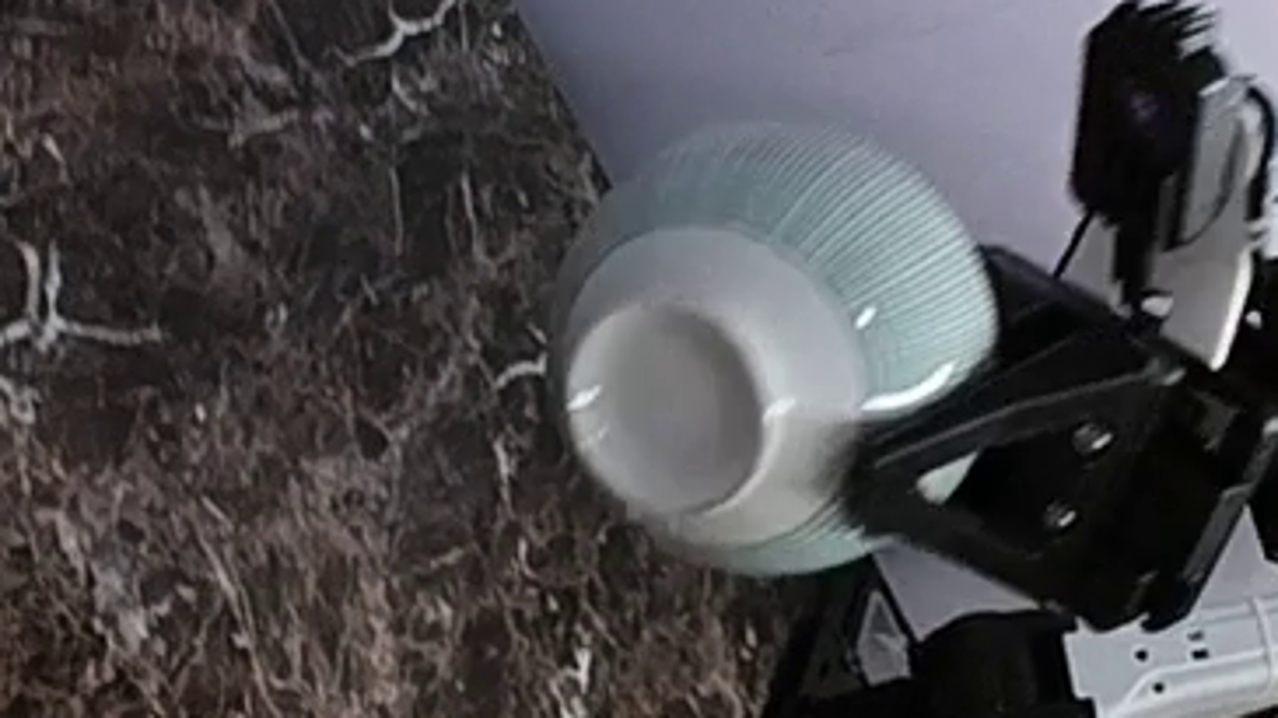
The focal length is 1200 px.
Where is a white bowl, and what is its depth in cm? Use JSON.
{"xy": [768, 295], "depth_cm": 23.6}
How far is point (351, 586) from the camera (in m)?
0.384
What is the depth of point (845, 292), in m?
0.242
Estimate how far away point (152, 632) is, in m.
0.306
